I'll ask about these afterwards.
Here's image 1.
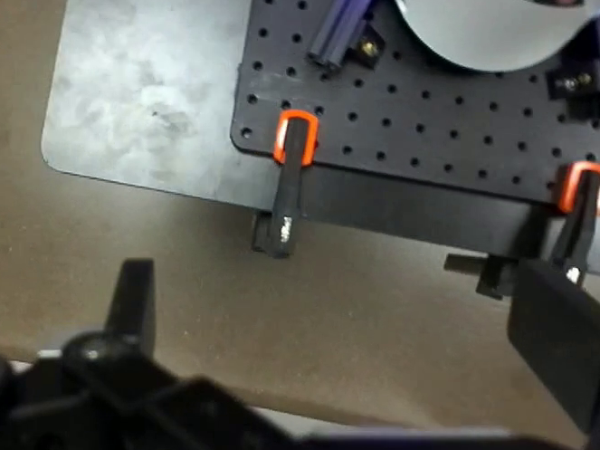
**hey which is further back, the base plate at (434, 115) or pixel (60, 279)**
pixel (60, 279)

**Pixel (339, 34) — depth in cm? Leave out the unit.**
49.2

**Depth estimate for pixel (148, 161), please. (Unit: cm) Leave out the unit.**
50.5

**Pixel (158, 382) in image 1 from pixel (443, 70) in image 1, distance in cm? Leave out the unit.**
46.3

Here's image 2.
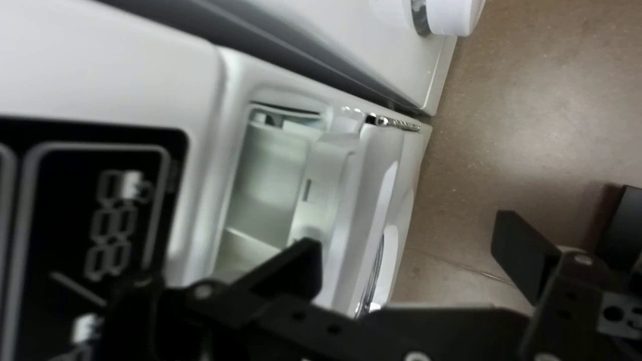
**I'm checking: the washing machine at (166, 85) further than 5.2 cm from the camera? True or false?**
True.

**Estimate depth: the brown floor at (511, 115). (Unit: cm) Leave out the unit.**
92.0

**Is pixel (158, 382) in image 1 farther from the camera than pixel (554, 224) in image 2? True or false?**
False.

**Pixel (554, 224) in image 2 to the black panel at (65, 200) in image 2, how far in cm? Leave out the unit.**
104.0

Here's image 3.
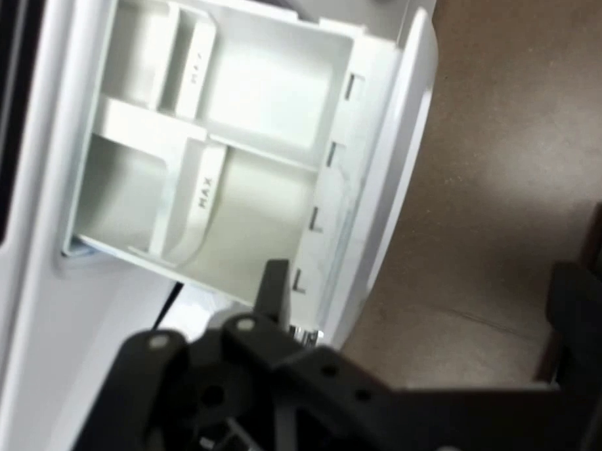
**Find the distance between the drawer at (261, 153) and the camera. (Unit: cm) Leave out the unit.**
21.7

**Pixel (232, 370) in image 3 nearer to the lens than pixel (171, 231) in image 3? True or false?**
True.

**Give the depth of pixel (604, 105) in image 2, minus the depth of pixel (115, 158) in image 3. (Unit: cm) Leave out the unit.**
62.2

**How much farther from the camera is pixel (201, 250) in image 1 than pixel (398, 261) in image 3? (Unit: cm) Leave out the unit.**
21.3

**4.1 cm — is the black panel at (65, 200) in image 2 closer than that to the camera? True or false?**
False.

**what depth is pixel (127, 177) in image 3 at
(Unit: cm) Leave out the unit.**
23.0

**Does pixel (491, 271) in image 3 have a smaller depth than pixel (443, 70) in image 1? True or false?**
False.

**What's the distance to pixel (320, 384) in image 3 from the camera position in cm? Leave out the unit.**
8.7

